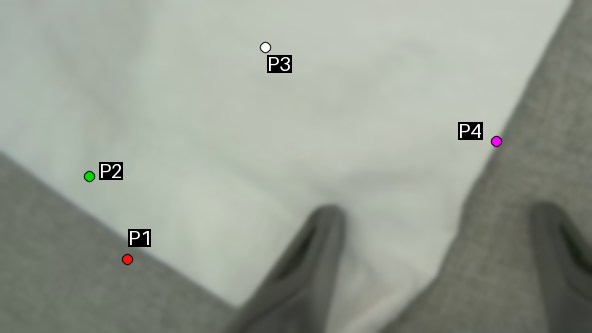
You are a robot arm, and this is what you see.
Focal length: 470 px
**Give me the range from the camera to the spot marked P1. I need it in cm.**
12.3 centimetres.

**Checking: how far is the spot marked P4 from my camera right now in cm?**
8.9 centimetres.

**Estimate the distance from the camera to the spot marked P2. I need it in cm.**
12.4 centimetres.

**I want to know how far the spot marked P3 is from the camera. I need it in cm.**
10.9 centimetres.

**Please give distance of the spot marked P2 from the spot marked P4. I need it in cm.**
9.4 centimetres.

